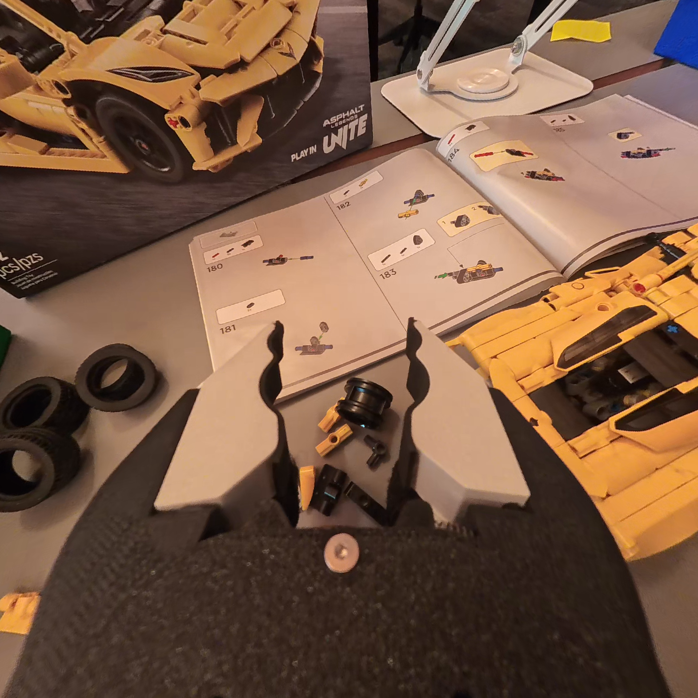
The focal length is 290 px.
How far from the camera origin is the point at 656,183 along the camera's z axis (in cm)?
26.6

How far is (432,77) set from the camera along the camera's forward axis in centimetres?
39.9

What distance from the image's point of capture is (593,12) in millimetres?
1974

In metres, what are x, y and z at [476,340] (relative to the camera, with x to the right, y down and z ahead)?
(0.069, -0.004, 0.158)

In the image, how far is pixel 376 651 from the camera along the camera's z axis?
4.0cm

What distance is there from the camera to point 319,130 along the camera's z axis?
0.960 feet

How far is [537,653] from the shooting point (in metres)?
0.040

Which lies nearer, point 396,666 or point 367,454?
point 396,666

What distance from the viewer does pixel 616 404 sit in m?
0.148

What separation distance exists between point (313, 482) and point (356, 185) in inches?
10.61

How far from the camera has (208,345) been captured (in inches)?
8.84

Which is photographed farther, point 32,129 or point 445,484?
point 32,129

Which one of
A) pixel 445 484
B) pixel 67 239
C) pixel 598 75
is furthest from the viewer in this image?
pixel 598 75

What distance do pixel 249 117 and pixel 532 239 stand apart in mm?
262

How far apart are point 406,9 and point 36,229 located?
3.291 meters

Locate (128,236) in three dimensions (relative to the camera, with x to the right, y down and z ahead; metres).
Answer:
(-0.204, -0.104, 0.271)

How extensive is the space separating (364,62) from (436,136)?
10.7cm

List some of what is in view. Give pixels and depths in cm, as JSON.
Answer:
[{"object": "black wheel hub", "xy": [364, 402], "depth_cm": 16.7}, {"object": "open instruction booklet", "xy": [340, 264], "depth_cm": 24.9}, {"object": "partly built yellow car", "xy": [589, 381], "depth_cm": 15.4}]
